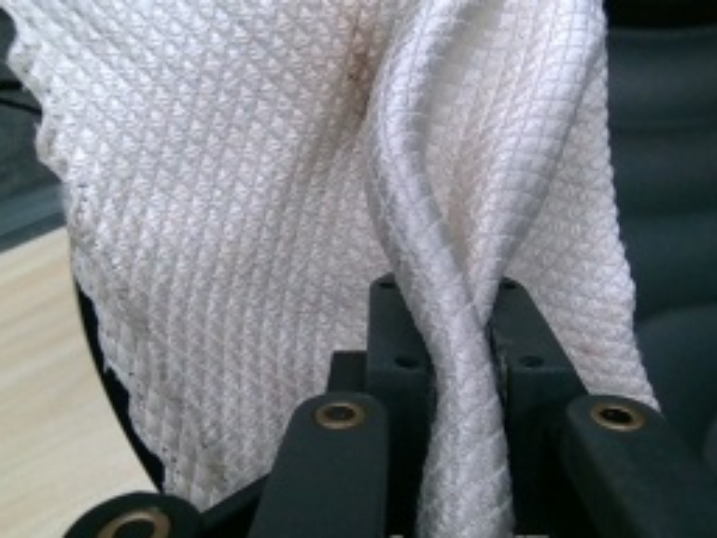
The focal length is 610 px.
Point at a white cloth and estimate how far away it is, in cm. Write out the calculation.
Position in the image: (326, 119)
Edges: (99, 310), (619, 243)
Span in the image = sqrt((619 - 99)^2 + (310 - 243)^2) = 524 px
Real span: about 11.7 cm
Distance from the camera = focal length * real span / span in the image = 610 * 11.7 / 524 = 13.6 cm
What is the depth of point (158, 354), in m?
0.124
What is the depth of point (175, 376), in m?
0.127
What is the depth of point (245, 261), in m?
0.134
